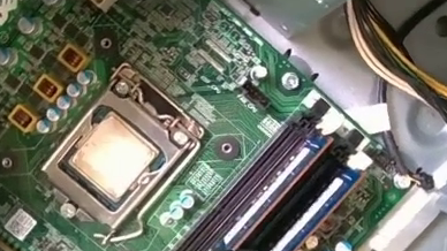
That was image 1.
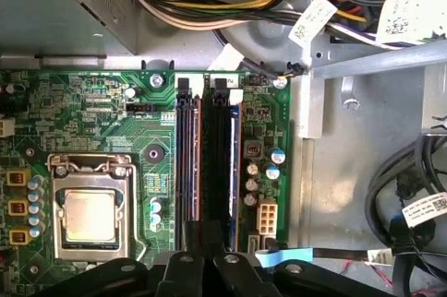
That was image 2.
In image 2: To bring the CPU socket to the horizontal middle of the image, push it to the right.
